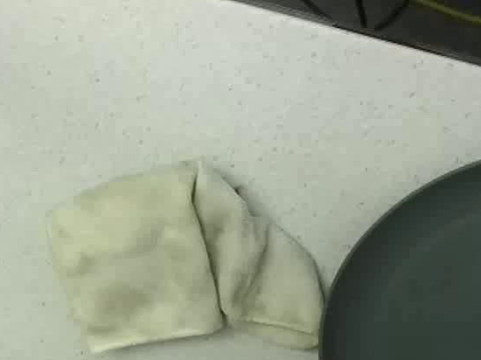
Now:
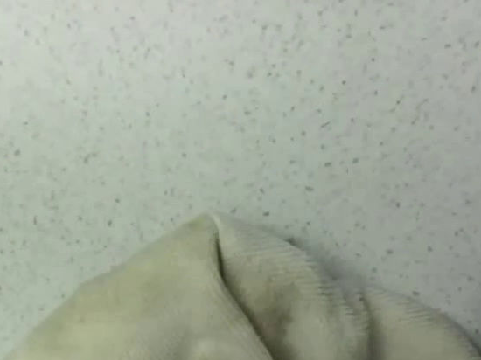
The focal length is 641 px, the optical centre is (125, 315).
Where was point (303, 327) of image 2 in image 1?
[227, 238]
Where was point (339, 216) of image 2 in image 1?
[272, 180]
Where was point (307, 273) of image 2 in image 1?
[238, 210]
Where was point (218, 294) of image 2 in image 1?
[187, 206]
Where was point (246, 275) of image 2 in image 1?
[205, 201]
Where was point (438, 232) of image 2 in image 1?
[321, 207]
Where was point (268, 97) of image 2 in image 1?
[254, 98]
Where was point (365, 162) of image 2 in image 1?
[295, 154]
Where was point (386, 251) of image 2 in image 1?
[290, 208]
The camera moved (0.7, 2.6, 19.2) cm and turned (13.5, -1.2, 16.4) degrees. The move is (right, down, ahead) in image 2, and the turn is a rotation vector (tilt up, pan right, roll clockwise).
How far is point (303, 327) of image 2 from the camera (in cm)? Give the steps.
Match in image 1: (227, 238)
Lens distortion: small
Corrected for the turn = (227, 238) rotated by (-13.5, 1.2, -16.4) degrees = (236, 360)
Disparity in x = 236 - 303 = -67 px
Pixels from centre = 236 - 125 = 111 px
Depth = (focal length * move right - pixels from centre * move ahead) / disparity = (641 * 0.7 - 111 * 19.2) / (-67) = (448.7 - 2131.2) / (-67) = -1682.5 / (-67) = 25.1 cm
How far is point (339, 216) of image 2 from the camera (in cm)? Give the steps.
Match in image 1: (272, 180)
Lens distortion: small
Corrected for the turn = (272, 180) rotated by (-13.5, 1.2, -16.4) degrees = (260, 294)
Disparity in x = 260 - 339 = -79 px
Pixels from centre = 260 - 125 = 135 px
Depth = (focal length * move right - pixels from centre * move ahead) / disparity = (641 * 0.7 - 135 * 19.2) / (-79) = (448.7 - 2592) / (-79) = -2143.3 / (-79) = 27.1 cm
